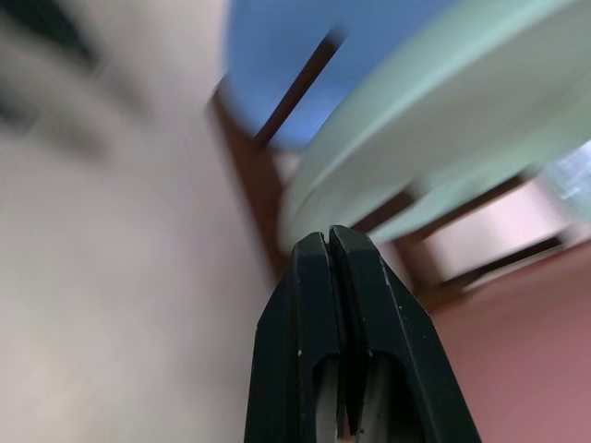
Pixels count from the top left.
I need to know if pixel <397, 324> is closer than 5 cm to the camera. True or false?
False.
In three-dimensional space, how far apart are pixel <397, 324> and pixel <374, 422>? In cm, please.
Approximately 1.8 cm.
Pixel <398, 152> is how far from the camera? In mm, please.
That's 115 mm.
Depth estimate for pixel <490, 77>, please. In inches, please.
About 4.0 in from the camera.
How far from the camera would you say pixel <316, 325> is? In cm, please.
Approximately 6.1 cm.
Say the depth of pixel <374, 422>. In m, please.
Its depth is about 0.062 m.
